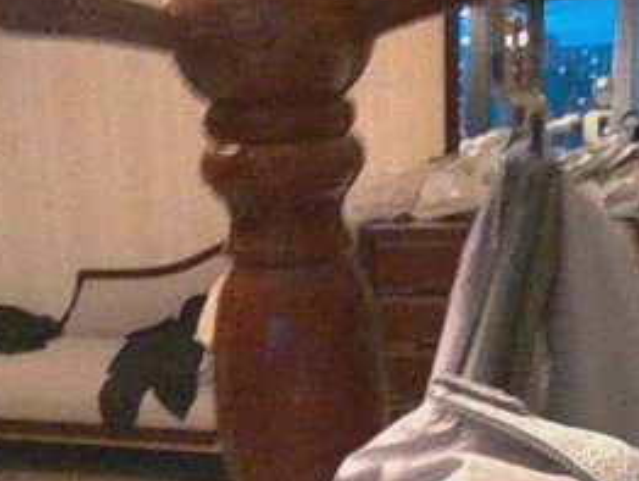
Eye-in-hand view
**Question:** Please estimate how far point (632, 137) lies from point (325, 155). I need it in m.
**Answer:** 3.10 m

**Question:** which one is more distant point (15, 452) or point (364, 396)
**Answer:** Point (15, 452)

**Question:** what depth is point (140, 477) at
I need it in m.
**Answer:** 3.34 m

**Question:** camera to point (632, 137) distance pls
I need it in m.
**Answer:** 3.32 m

